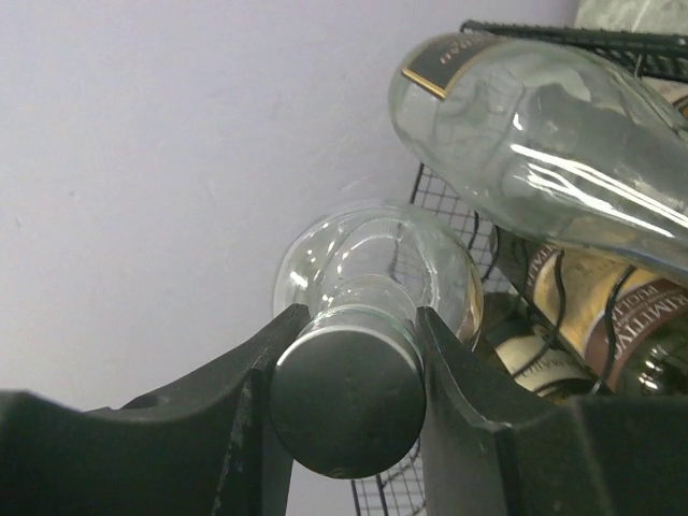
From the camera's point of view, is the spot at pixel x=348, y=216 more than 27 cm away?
no
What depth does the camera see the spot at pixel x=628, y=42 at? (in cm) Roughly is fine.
17 cm
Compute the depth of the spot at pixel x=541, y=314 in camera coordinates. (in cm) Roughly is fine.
30 cm
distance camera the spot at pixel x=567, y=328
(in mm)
262 mm
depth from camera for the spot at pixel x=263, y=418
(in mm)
93 mm
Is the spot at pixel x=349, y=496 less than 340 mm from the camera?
no
